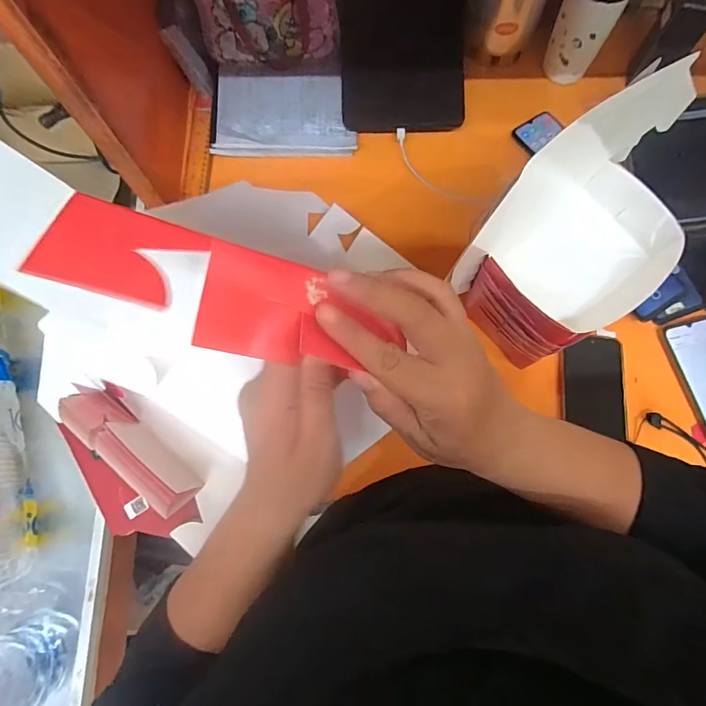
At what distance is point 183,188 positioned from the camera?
2.060ft

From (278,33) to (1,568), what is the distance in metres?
0.738

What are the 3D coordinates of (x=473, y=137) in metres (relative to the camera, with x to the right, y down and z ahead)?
(0.177, -0.312, 0.618)

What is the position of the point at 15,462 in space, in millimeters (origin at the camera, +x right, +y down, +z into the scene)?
(-387, 128, 510)

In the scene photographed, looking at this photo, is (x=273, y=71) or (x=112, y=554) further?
(x=273, y=71)

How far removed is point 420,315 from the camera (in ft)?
0.715

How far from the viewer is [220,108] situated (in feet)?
2.111

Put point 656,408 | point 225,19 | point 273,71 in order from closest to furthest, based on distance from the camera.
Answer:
point 656,408 < point 225,19 < point 273,71

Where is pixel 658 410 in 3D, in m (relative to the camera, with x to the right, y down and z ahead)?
(0.393, 0.075, 0.520)

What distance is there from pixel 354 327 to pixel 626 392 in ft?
1.557

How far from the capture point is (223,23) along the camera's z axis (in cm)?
60.0

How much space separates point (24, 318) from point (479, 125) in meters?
0.678

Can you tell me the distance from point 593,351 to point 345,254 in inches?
14.84

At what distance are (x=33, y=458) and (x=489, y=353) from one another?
59.0cm

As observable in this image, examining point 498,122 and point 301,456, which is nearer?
point 301,456

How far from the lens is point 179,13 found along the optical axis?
23.47 inches

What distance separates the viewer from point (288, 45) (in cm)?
62.6

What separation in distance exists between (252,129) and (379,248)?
0.267 meters

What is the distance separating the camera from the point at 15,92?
52.4 centimetres

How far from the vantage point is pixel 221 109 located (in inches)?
25.30

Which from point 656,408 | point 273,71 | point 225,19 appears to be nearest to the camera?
point 656,408

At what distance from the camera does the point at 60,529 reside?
0.533 meters

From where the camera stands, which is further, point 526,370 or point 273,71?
point 273,71
